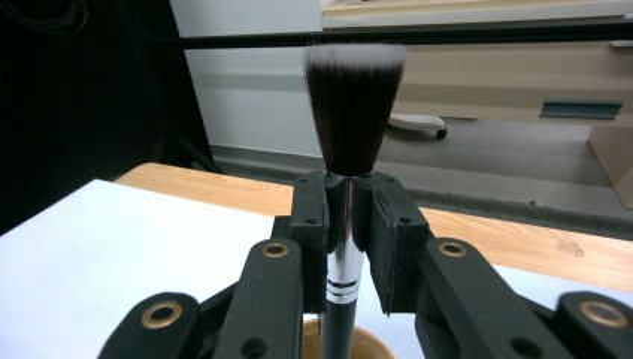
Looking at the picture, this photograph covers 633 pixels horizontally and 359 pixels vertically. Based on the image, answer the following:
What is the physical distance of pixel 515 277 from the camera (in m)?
0.310

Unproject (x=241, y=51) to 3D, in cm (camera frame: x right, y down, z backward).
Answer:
(-33.4, -57.1, -145.1)

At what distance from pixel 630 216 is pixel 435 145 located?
0.830 metres

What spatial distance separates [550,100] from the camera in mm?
1144

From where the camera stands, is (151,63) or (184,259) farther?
(151,63)

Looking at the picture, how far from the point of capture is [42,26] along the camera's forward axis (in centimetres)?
113.0

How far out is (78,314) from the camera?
12.83 inches

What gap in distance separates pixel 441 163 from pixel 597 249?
1.306 metres

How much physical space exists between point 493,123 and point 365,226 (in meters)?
2.118

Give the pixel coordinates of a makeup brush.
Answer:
(353, 112)

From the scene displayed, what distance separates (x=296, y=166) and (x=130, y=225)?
123.3cm

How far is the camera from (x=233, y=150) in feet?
5.810

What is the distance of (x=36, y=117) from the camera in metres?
1.137

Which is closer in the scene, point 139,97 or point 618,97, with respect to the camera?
point 618,97

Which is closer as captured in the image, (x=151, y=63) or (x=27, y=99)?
(x=27, y=99)

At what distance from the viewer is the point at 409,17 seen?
1.117m

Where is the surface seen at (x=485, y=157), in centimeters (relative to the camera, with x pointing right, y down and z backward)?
(84.7, -10.7, -160.8)

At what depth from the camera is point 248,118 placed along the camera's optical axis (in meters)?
1.623
